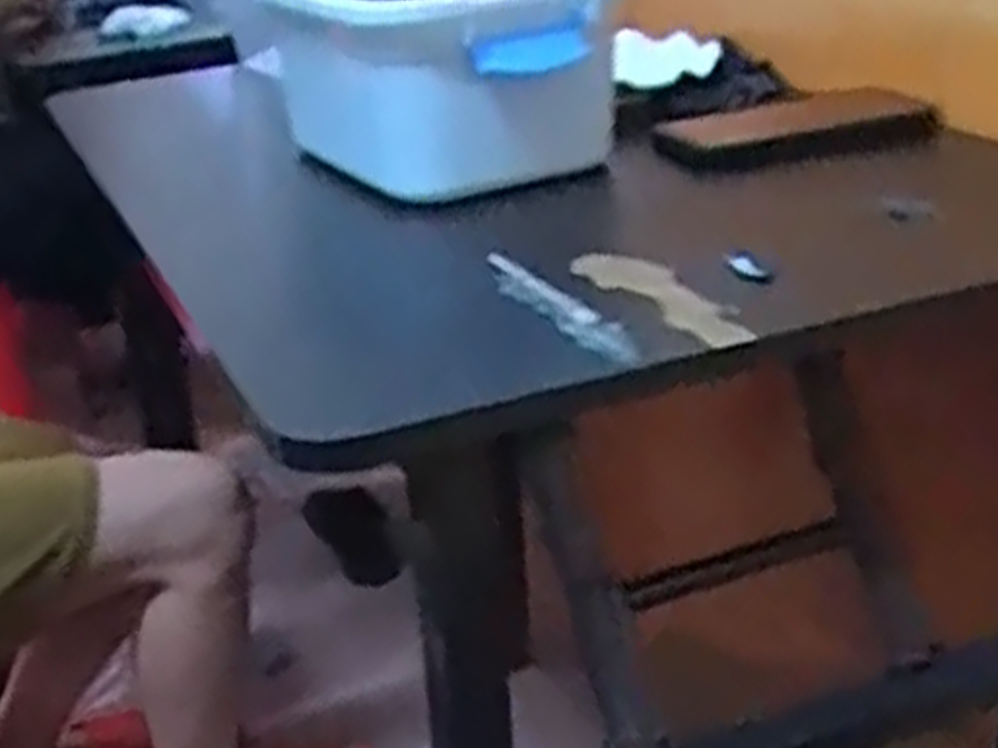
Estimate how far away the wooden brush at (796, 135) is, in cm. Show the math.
Opposite edges: (659, 151), (934, 106)
Real span parallel to the image plane ≈ 18.0 cm
Span in pixels = √((934 - 659)² + (151 - 106)²) = 279 px
Focal length ≈ 1340 px
Distance from the camera = focal length · real span / span in pixels = 1340 · 18.0 / 279 = 86.5 cm
